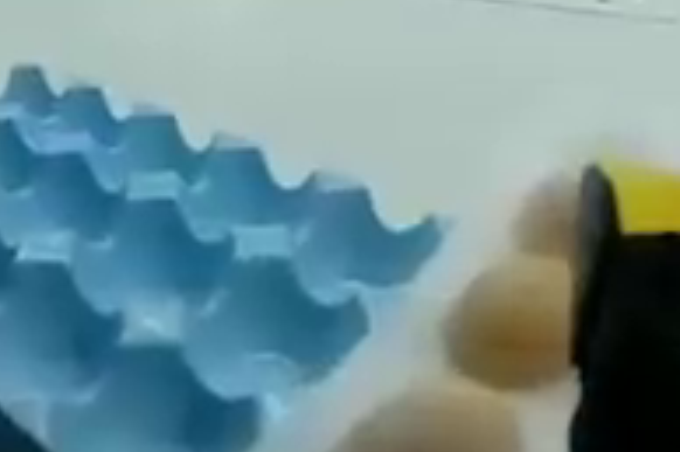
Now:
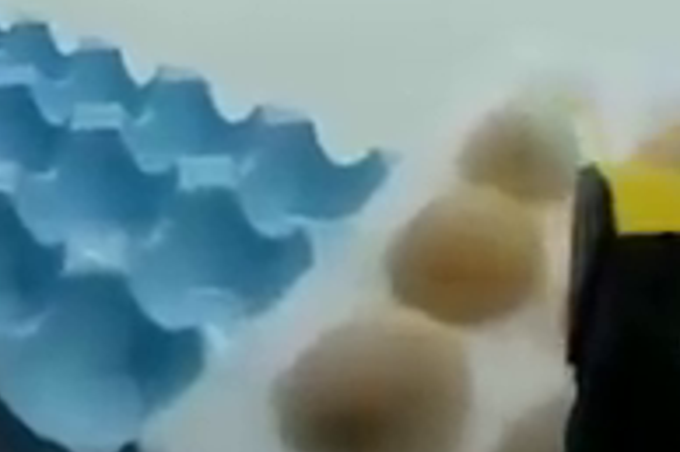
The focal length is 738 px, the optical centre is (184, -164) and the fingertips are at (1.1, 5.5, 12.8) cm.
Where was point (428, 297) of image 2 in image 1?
[482, 365]
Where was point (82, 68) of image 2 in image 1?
[136, 134]
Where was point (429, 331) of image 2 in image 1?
[483, 398]
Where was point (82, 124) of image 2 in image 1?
[138, 193]
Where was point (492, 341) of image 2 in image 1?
[544, 406]
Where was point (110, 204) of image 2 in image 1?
[167, 273]
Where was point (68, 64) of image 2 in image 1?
[122, 131]
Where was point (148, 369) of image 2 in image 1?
[204, 438]
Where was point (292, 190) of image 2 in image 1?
[346, 258]
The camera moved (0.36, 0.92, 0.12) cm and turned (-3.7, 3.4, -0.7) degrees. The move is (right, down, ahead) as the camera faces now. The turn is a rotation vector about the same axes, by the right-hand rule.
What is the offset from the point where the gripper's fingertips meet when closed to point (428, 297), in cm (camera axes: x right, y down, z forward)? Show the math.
Same point in image 1: (482, 365)
Lens distortion: too large to triangulate
Estimated depth: about 15.1 cm
Right of the camera: about 6.1 cm
Down from the camera: about 11.6 cm
Offset = (right, down, depth) - fingertips = (6.1, 11.6, 15.1) - (1.1, 5.5, 12.8) = (5.0, 6.1, 2.3) cm
Between the fingers? no
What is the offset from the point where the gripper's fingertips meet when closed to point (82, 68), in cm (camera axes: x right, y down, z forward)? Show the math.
Same point in image 1: (136, 134)
Lens distortion: too large to triangulate
Estimated depth: about 30.0 cm
Right of the camera: about -4.4 cm
Down from the camera: about 9.9 cm
Offset = (right, down, depth) - fingertips = (-4.4, 9.9, 30.0) - (1.1, 5.5, 12.8) = (-5.5, 4.4, 17.2) cm
Between the fingers? no
